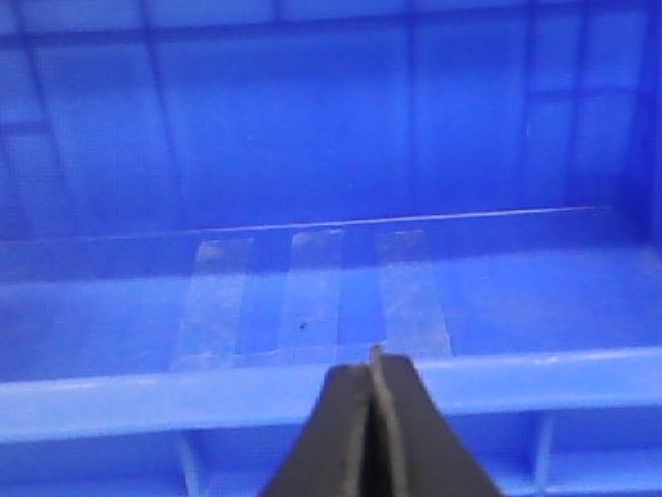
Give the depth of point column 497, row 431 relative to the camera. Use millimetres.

165 mm

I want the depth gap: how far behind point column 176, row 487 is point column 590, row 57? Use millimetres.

267 mm

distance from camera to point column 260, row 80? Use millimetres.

440 mm

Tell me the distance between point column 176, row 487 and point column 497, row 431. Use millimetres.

66 mm

